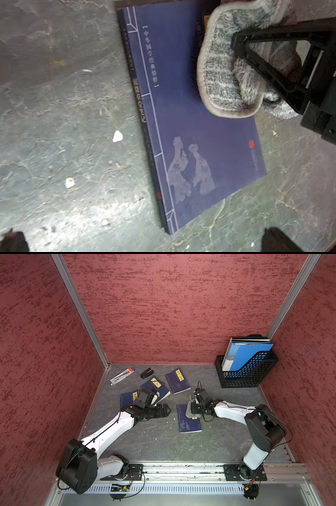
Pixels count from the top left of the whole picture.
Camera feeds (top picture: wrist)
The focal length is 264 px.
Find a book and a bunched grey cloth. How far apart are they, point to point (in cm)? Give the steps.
Book: at (196, 125), depth ≈ 24.9 cm
Bunched grey cloth: at (220, 68), depth ≈ 23.3 cm
Offset across the image ≈ 5.2 cm
Depth offset = 24.9 − 23.3 = 1.6 cm
Straight-line distance = √(offset across the image² + depth offset²) = √(5.2² + 1.6²) = 5.4 cm
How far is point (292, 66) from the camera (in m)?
0.22
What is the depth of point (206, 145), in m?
0.26
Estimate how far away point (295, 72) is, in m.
0.22
